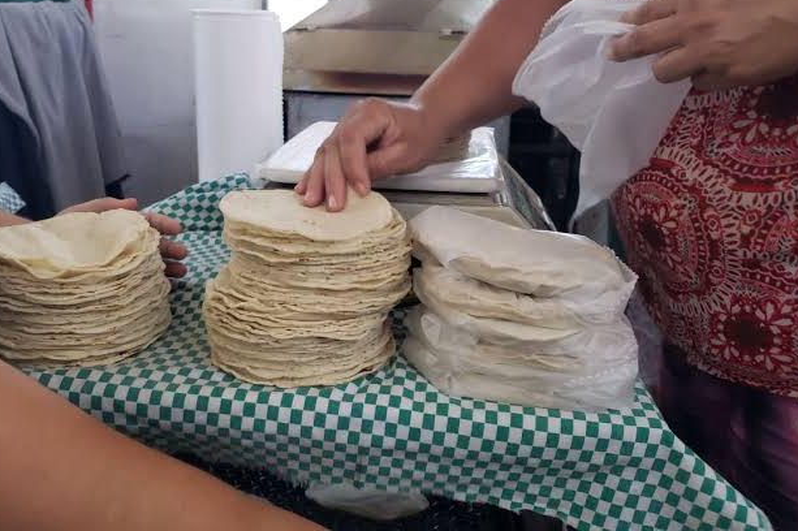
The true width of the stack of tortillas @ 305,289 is 174mm.
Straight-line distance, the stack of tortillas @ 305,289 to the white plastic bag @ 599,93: 312mm.
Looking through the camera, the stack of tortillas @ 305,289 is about 848mm away.
